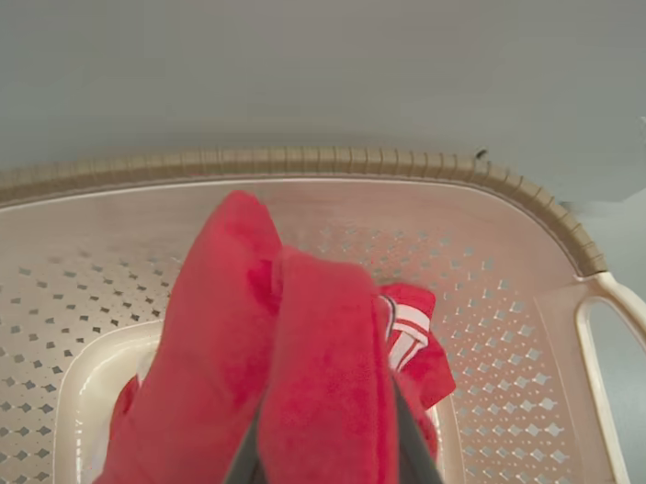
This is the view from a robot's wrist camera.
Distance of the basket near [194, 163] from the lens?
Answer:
Around 174 millimetres
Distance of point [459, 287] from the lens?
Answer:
Around 212 millimetres
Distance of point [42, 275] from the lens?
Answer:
Around 208 millimetres
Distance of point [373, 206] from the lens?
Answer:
Around 201 millimetres
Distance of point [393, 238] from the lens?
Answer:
Around 214 millimetres
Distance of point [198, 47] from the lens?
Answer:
Around 174 millimetres
